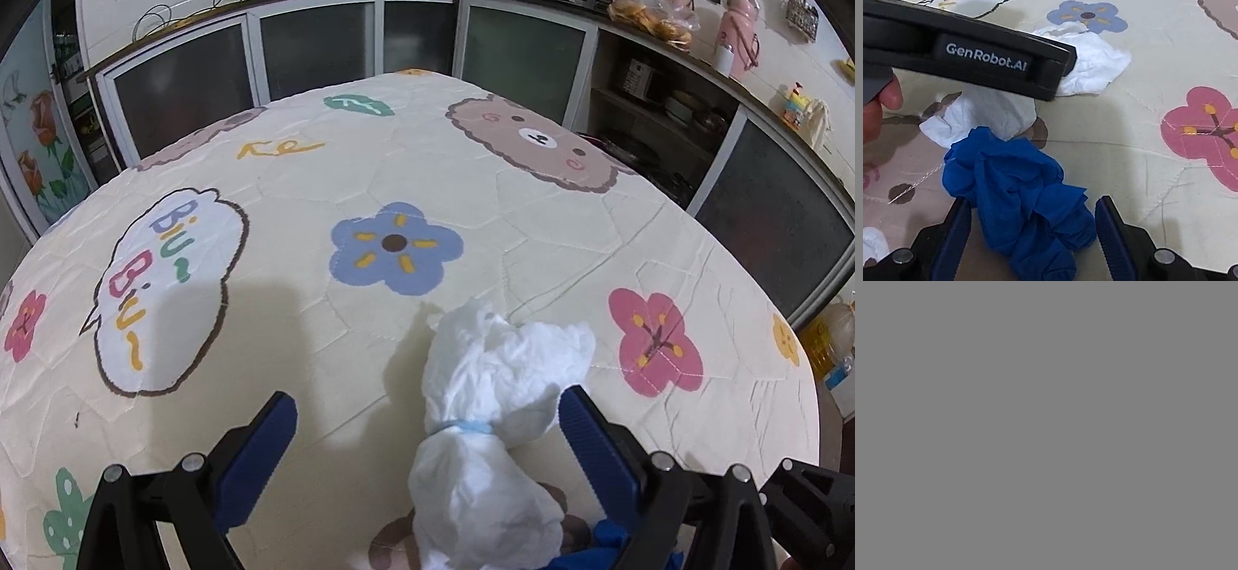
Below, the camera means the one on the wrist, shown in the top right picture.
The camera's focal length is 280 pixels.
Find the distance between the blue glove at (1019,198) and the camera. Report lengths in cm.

Approximately 11.9 centimetres.

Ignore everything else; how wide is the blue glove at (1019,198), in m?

Approximately 0.047 metres.

